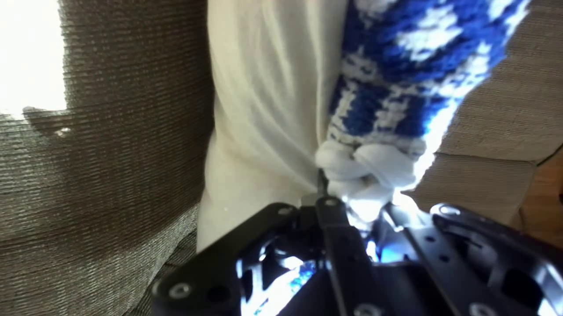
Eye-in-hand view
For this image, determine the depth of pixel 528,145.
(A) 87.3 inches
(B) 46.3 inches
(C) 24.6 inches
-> C
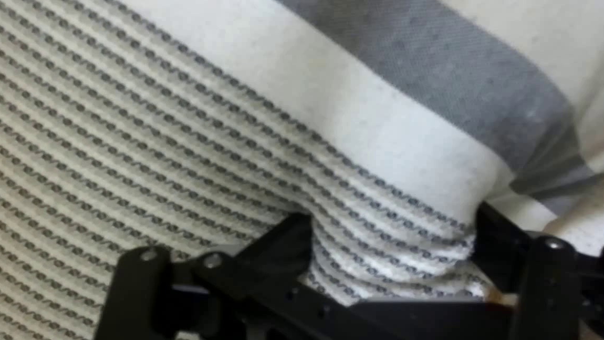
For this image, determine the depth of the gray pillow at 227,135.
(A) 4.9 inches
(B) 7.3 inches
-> A
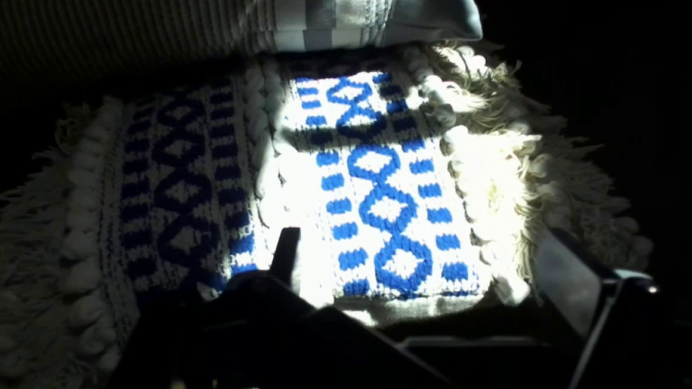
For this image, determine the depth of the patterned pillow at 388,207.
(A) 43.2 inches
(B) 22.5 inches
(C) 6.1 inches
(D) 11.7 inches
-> D
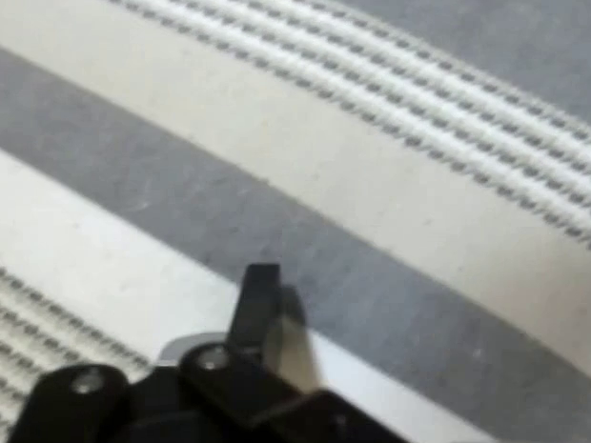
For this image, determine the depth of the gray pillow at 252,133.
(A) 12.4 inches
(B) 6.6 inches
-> B
